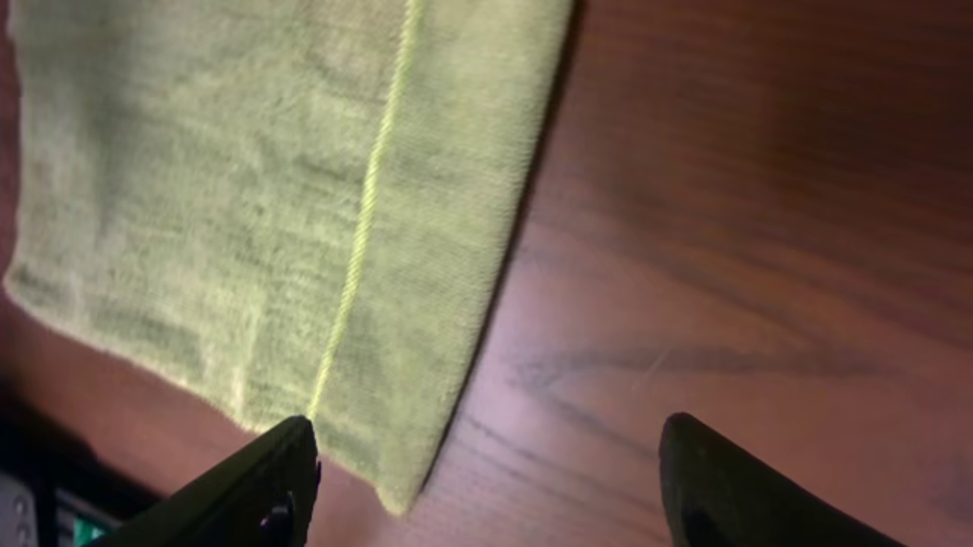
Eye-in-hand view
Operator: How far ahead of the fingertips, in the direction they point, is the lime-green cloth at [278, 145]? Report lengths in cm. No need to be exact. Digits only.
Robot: 13
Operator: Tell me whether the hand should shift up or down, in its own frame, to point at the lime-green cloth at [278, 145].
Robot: up
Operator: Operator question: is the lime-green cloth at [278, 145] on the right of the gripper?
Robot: No.
